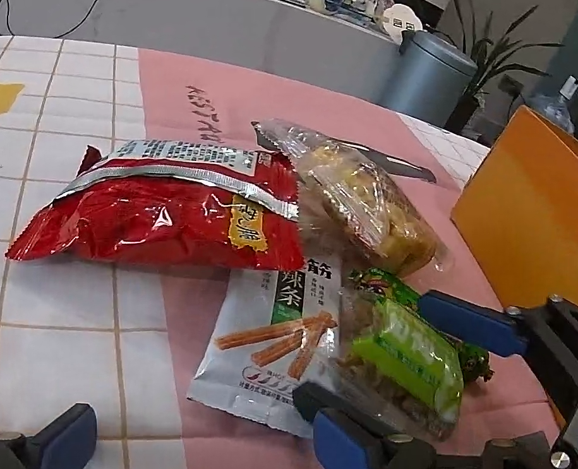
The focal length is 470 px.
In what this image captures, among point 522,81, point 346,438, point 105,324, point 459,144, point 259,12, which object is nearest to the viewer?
point 346,438

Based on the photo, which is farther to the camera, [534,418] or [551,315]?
[534,418]

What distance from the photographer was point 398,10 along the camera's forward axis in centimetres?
159.1

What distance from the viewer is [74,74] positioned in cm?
33.7

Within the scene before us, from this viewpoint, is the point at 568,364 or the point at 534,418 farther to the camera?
the point at 534,418

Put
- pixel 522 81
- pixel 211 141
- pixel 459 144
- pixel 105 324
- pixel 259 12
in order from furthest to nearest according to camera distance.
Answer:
pixel 522 81 > pixel 259 12 > pixel 459 144 > pixel 211 141 > pixel 105 324

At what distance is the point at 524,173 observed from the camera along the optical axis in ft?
1.04

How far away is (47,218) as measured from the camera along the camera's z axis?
0.630 feet

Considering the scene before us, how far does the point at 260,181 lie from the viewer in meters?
0.22

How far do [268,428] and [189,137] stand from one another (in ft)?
0.70

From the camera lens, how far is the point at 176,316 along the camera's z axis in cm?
20.0

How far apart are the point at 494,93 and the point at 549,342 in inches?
93.76

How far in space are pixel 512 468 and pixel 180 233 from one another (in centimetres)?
14.7

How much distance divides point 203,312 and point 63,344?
0.07 meters

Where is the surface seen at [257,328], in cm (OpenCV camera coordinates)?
(-1.3, 4.0, 19.7)

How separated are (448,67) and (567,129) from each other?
43.52 inches

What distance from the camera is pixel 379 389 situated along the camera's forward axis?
0.18 meters

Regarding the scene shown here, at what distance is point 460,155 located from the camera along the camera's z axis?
530 millimetres

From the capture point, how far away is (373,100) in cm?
171.8

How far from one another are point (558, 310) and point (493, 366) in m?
0.08

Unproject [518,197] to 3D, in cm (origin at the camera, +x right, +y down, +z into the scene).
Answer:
(17.1, -3.2, 31.9)

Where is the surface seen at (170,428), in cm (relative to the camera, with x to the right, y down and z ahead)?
(-4.3, 7.2, 16.0)

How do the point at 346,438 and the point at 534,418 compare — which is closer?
the point at 346,438
